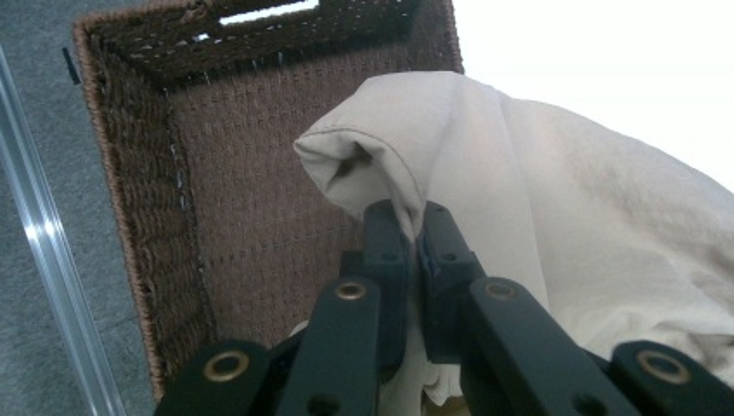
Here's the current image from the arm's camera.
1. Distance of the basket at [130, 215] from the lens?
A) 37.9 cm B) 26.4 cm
B
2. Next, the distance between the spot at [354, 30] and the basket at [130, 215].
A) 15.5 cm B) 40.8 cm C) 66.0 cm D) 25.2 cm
D
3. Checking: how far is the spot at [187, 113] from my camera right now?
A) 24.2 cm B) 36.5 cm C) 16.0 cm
B
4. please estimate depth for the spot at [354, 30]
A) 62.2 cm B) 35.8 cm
B
